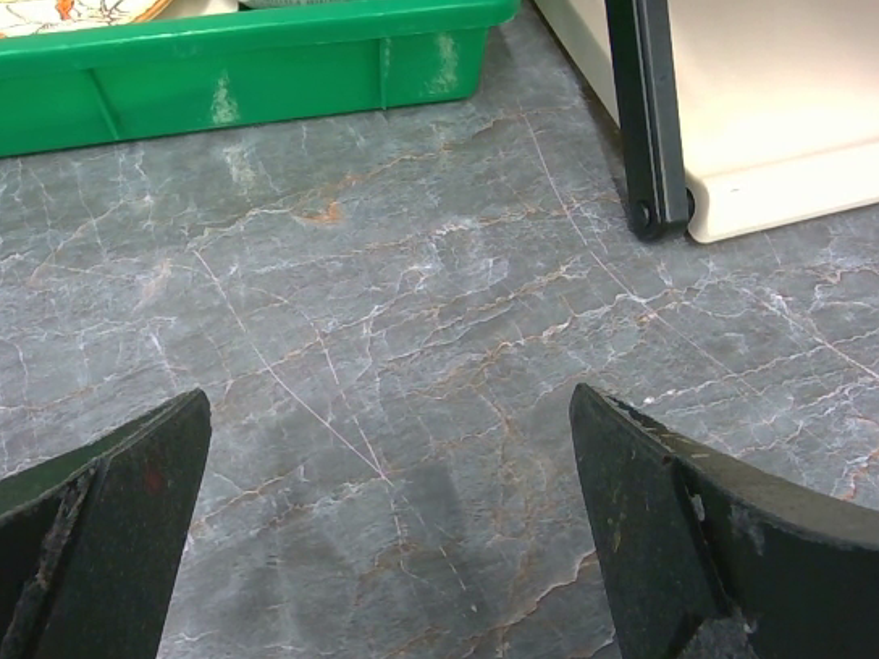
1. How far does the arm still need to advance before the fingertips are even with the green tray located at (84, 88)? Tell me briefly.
Roughly 16.6 cm ahead of the tips.
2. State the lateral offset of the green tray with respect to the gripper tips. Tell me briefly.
Estimate: 13.0 cm to the left.
